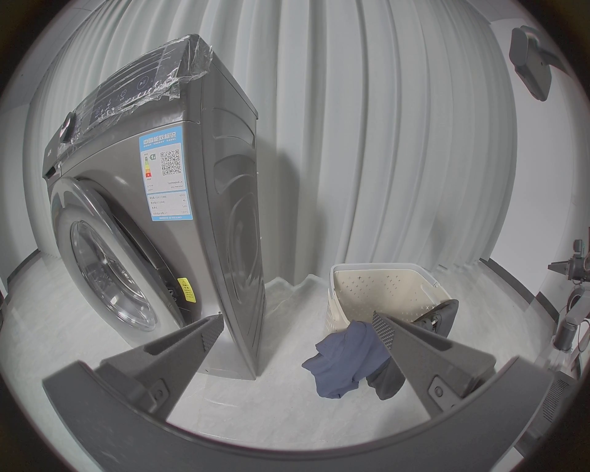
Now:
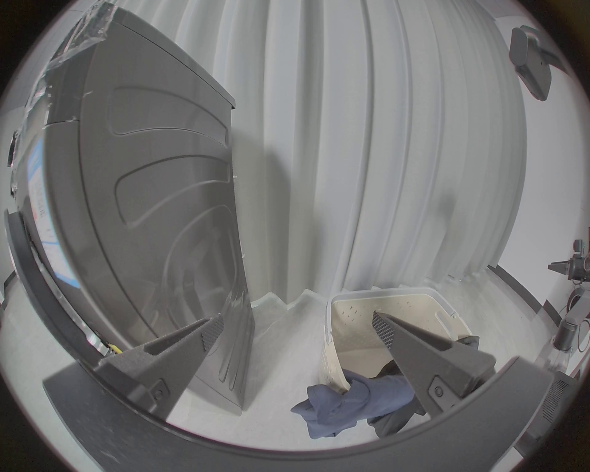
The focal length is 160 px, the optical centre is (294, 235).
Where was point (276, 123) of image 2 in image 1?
[287, 131]
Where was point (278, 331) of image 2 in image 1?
[286, 309]
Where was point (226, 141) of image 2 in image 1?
[253, 145]
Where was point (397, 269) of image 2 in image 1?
[390, 256]
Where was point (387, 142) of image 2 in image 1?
[378, 146]
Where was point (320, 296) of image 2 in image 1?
[322, 280]
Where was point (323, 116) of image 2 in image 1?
[325, 125]
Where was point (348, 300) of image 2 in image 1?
[347, 271]
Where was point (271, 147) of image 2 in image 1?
[283, 150]
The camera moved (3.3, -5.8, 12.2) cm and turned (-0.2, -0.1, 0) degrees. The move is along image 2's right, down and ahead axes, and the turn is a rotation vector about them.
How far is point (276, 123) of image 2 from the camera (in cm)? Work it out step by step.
Match in image 1: (287, 131)
Lens distortion: too large to triangulate
Depth by eye ≈ 47.5 cm
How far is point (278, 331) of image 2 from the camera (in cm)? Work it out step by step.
Match in image 1: (286, 309)
Lens distortion: too large to triangulate
Depth by eye ≈ 64.5 cm
